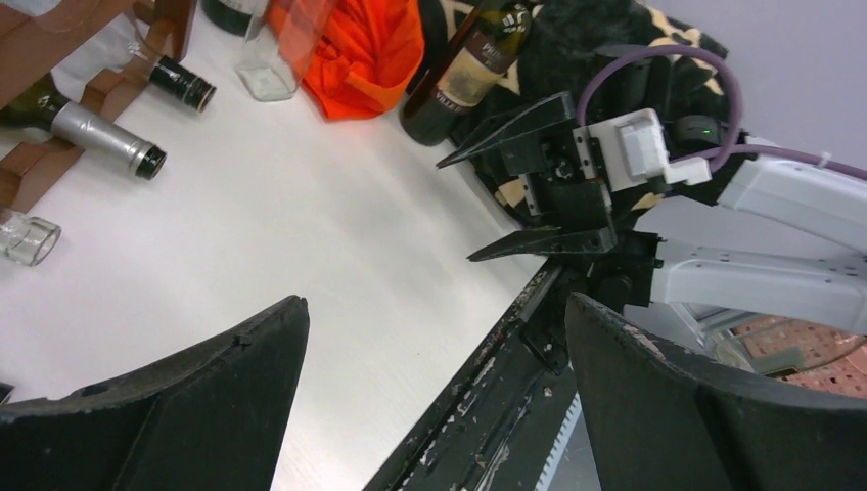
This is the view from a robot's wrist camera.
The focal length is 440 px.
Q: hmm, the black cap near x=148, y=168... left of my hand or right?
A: left
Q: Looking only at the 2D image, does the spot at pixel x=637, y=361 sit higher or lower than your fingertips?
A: Lower.
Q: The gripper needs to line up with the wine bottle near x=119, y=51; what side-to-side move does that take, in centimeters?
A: left 26.2
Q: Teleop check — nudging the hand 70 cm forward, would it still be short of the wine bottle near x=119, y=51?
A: No.
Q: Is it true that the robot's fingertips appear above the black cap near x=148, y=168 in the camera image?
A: No.
